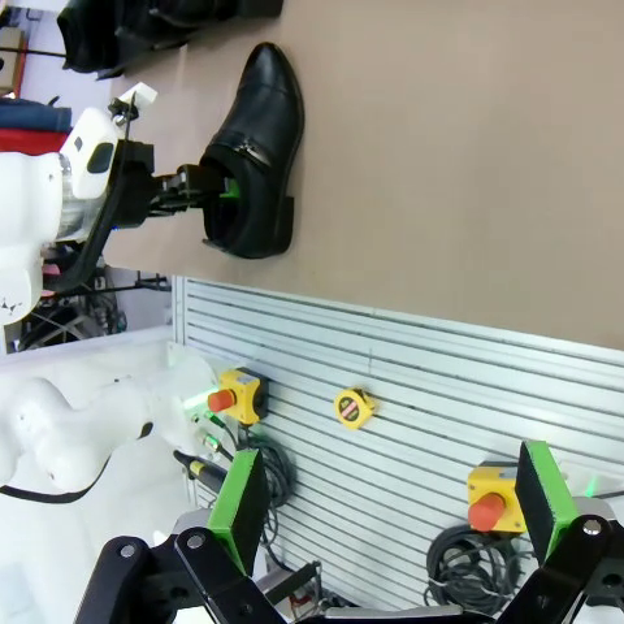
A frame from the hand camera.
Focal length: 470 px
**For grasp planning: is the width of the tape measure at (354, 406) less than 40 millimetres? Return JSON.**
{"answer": false}

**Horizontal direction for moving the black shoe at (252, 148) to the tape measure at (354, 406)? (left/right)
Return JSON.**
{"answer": "right"}

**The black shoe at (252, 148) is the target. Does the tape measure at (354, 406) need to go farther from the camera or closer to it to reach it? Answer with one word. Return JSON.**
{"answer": "closer"}

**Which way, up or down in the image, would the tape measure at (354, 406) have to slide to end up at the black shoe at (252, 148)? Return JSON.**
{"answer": "up"}

